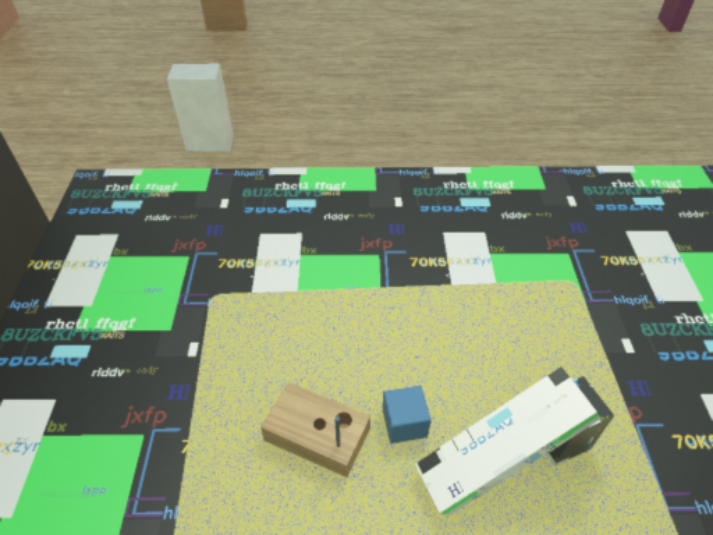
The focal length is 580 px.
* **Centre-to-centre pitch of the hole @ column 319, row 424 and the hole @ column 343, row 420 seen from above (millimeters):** 25
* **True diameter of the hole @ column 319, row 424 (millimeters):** 14
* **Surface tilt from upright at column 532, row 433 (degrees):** 59
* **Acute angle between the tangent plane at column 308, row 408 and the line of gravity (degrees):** 90
